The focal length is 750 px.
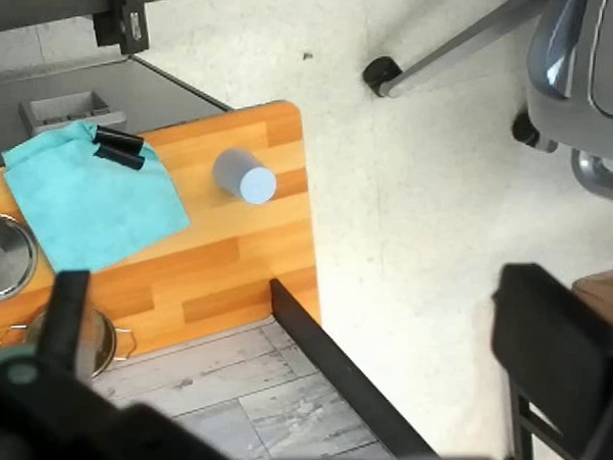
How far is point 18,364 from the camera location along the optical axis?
109mm

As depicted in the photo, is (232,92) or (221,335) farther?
(232,92)

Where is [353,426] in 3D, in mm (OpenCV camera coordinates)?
(39, 173, 681)

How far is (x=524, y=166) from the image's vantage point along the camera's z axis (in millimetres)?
1809

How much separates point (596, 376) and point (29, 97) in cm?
99.8

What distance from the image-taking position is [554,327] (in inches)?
5.84

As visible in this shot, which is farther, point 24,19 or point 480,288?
point 480,288

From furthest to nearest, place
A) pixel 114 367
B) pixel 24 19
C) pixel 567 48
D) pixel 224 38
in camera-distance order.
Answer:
pixel 224 38 > pixel 567 48 > pixel 114 367 > pixel 24 19

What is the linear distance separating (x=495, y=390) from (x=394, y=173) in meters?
0.69

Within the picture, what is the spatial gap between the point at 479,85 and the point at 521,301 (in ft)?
5.21

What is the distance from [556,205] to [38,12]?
1548 millimetres

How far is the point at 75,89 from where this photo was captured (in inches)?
41.17

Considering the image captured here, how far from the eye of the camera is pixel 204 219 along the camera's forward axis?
771 mm

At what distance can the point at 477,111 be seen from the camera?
170.6 centimetres

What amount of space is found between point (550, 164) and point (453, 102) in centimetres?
31.5

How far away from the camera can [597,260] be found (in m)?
2.00

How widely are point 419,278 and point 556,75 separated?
67.8cm

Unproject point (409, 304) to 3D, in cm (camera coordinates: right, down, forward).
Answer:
(23.2, 17.3, 181.9)

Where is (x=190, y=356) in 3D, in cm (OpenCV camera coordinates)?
(-12.5, 13.6, 79.7)

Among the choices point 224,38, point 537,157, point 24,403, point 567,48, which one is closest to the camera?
point 24,403

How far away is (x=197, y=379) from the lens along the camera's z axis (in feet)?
2.49

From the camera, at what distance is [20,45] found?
116.8cm
